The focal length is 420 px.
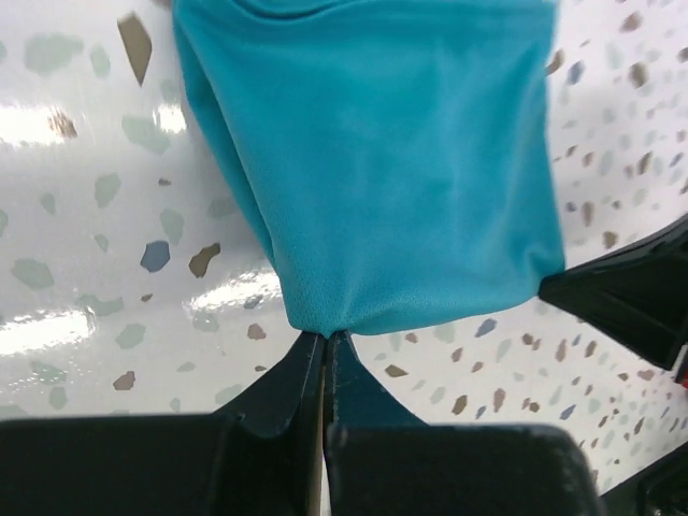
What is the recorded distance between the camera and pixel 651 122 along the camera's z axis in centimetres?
33.7

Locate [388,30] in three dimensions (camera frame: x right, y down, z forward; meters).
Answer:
(0.020, -0.123, 0.221)

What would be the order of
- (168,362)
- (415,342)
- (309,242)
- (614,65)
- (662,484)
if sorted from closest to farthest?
(309,242) → (168,362) → (415,342) → (614,65) → (662,484)

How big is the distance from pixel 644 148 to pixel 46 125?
40.6 centimetres

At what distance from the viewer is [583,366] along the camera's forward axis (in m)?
0.367

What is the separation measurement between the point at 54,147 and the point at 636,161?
39.7cm

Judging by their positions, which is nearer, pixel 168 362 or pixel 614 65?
pixel 168 362

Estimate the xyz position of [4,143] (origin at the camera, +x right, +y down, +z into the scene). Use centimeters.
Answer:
(-13.7, -4.7, 16.4)

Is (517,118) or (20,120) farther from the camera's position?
(517,118)

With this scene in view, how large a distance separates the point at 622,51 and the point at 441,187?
0.205 m

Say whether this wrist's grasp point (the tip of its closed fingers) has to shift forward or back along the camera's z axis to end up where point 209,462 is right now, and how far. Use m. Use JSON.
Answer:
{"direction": "back", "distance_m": 0.116}

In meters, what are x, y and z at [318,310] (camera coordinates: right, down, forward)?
(-0.010, 0.016, 0.135)

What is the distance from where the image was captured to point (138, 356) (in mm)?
203

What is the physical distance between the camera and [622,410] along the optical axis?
41.4 cm

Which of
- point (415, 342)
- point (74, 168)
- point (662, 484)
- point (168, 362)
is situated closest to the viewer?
point (74, 168)

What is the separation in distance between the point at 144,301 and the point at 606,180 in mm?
338

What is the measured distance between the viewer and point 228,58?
188mm

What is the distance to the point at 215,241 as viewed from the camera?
0.207m

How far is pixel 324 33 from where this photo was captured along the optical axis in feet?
0.676

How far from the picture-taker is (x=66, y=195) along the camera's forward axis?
0.176 meters

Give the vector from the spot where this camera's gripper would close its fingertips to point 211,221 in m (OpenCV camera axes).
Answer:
(-0.060, -0.044, 0.056)

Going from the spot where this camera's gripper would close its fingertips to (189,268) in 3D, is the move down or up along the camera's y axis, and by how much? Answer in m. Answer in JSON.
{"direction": "up", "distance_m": 0.021}

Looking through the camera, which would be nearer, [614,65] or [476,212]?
[476,212]

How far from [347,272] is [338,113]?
0.316 ft

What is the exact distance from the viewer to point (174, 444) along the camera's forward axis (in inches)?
1.25

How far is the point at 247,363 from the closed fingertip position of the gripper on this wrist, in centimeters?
9.9

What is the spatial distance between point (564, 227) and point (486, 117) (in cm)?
12.1
